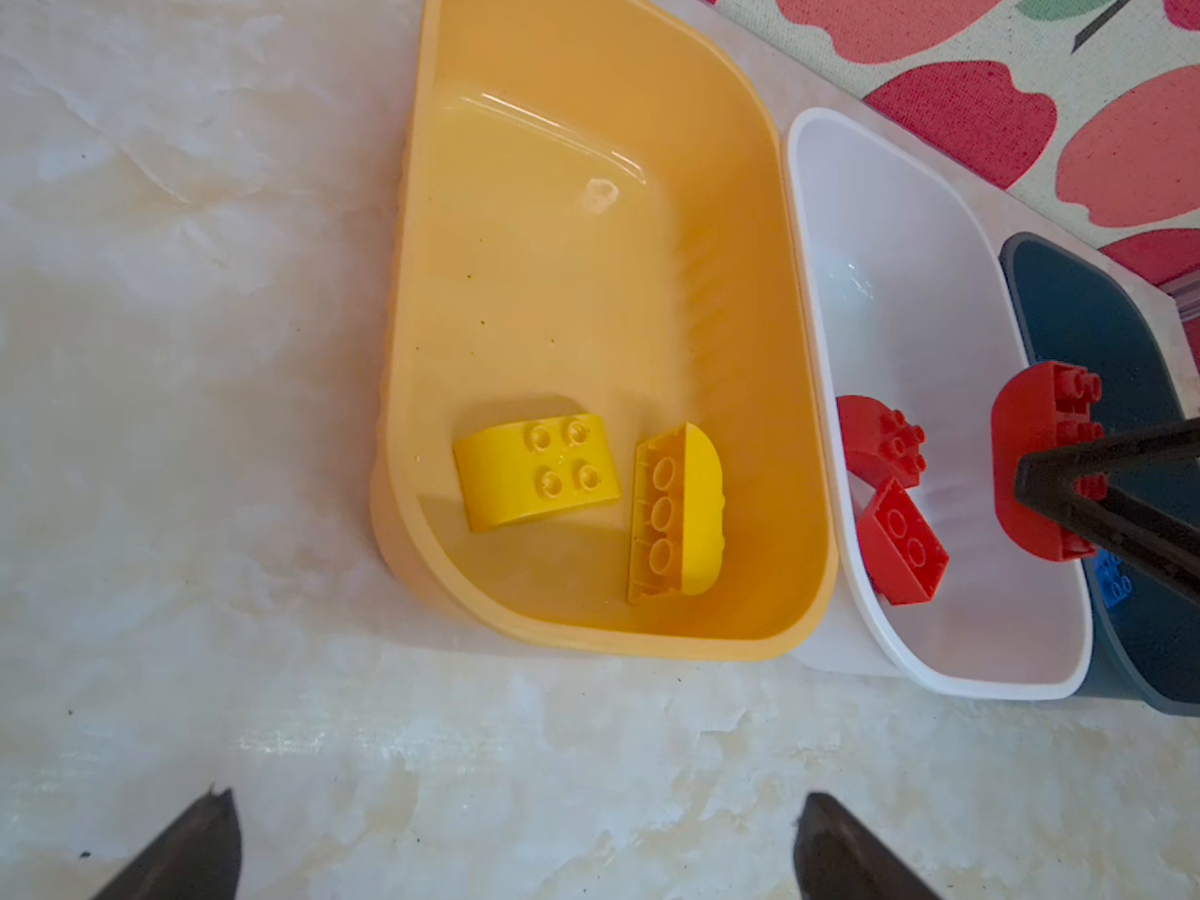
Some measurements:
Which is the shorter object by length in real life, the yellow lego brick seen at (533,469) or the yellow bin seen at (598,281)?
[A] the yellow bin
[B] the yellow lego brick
[B] the yellow lego brick
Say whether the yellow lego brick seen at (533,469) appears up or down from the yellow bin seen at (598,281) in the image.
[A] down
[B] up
[A] down
